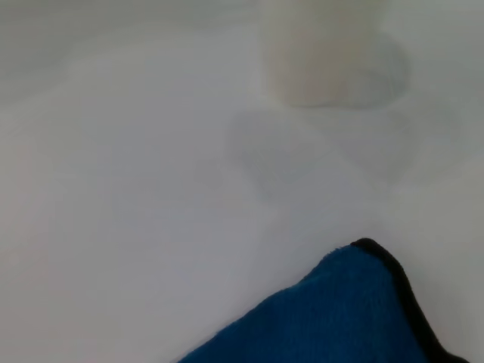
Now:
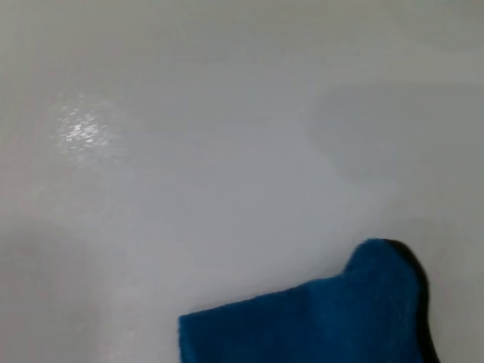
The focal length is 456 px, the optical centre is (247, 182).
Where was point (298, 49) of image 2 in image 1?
[241, 214]
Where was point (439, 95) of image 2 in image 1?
[418, 248]
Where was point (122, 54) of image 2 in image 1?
[13, 264]
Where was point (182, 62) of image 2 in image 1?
[98, 260]
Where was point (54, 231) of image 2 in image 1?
out of view
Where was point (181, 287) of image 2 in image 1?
out of view
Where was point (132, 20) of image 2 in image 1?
[22, 211]
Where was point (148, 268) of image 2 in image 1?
out of view
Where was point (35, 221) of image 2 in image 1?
out of view
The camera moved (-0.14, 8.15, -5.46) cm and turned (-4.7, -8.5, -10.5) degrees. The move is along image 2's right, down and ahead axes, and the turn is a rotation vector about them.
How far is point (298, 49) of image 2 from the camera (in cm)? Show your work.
Match in image 1: (241, 214)
Lens distortion: small
Without the rotation = (241, 214) rotated by (4.7, 8.5, 10.5) degrees = (306, 181)
Parallax in y = 181 - 49 = 132 px
Pixels from centre = 181 - 182 = -1 px
Depth = (focal length * move down - pixels from centre * move ahead) / parallax = (456 * 8.15 - (-1) * (-5.46)) / 132 = (3716.4 - 5.46) / 132 = 3710.94 / 132 = 28.1 cm
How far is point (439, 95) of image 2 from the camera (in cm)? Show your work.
Match in image 1: (418, 248)
Lens distortion: small
Without the rotation = (418, 248) rotated by (4.7, 8.5, 10.5) degrees = (485, 252)
Parallax in y = 252 - 95 = 157 px
Pixels from centre = 252 - 182 = 70 px
Depth = (focal length * move down - pixels from centre * move ahead) / parallax = (456 * 8.15 - 70 * (-5.46)) / 157 = (3716.4 - (-382.2)) / 157 = 4098.6 / 157 = 26.1 cm
